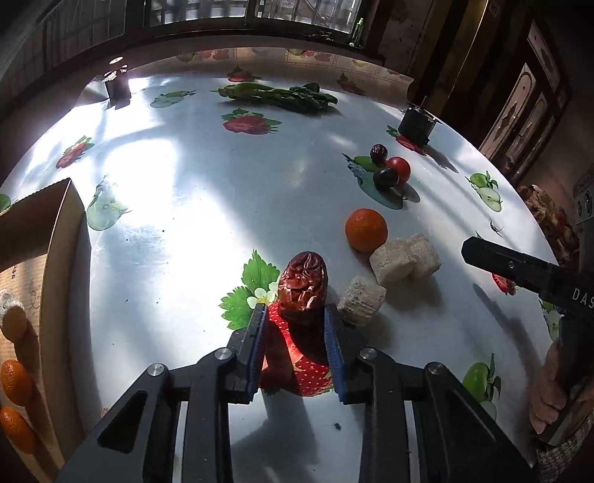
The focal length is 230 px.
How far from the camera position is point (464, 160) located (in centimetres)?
34.0

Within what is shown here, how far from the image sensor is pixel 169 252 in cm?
13.6

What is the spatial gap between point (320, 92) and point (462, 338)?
47.9 centimetres

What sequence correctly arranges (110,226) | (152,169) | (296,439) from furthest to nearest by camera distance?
(152,169), (110,226), (296,439)

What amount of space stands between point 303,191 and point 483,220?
26.9 cm

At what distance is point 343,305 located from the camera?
0.12 m

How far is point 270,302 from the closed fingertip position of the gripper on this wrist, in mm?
15

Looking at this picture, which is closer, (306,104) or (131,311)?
(131,311)

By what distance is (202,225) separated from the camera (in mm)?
153

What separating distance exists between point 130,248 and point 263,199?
4.31 inches

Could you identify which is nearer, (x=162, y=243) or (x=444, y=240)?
(x=162, y=243)

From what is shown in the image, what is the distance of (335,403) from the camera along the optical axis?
0.10 m

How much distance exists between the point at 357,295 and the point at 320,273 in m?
0.02

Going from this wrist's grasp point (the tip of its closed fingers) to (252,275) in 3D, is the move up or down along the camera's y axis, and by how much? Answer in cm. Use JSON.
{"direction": "up", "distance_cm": 1.9}

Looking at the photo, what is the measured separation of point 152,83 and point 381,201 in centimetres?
54.0

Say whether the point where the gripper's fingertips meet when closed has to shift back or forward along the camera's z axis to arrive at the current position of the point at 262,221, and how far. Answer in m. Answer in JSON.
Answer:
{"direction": "forward", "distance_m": 0.034}

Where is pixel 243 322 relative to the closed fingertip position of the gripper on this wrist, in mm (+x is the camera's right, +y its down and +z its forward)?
(-30, 6, -8)

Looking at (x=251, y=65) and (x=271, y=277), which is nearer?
(x=271, y=277)

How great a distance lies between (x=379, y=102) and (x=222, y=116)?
0.40m

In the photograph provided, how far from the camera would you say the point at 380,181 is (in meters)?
0.21

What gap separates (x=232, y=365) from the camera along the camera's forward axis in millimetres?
72

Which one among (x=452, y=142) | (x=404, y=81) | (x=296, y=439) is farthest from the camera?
(x=404, y=81)

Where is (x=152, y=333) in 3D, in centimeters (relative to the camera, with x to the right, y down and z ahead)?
(-8.3, 4.8, 10.6)

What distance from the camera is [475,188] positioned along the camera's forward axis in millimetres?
301

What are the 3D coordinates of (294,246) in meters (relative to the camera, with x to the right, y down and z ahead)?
(-0.001, -0.003, 0.158)

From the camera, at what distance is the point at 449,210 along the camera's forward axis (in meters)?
0.23

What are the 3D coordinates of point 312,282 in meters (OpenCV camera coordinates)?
(0.009, 0.017, 0.118)
